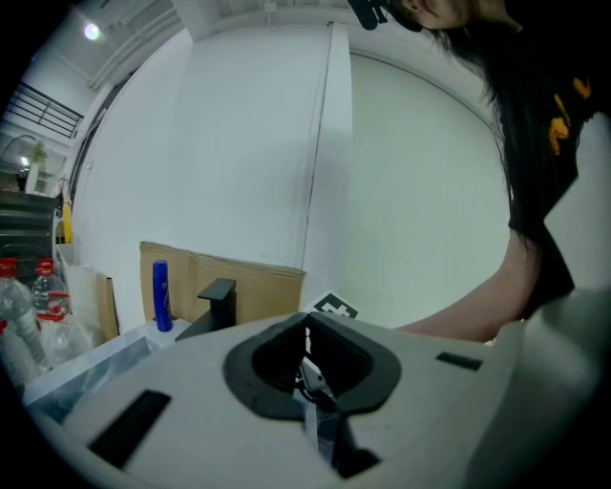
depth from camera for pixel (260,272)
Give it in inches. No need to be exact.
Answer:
Somewhere near 13 in.
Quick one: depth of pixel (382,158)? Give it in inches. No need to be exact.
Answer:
22 in.
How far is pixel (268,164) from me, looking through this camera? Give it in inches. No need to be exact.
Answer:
Approximately 14 in.
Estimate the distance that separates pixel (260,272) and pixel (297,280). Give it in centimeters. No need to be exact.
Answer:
It's about 9 cm.
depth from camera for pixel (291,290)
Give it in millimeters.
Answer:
Looks like 334 mm.
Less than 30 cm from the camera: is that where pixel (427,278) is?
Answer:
No
